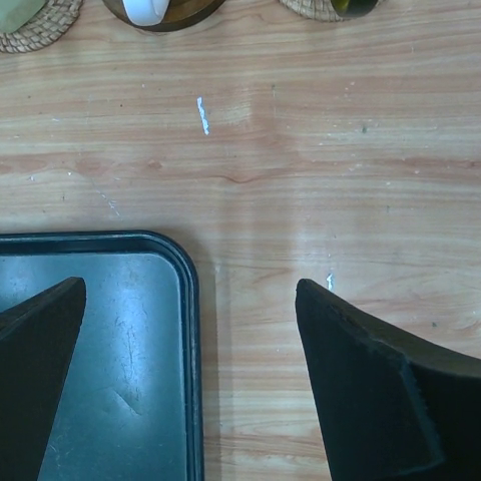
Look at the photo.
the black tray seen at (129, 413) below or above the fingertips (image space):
below
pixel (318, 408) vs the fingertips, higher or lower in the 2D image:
lower
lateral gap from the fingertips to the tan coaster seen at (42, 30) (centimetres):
left by 11.0
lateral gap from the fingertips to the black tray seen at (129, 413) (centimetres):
left by 4.8
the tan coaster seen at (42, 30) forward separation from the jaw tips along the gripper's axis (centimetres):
20.9
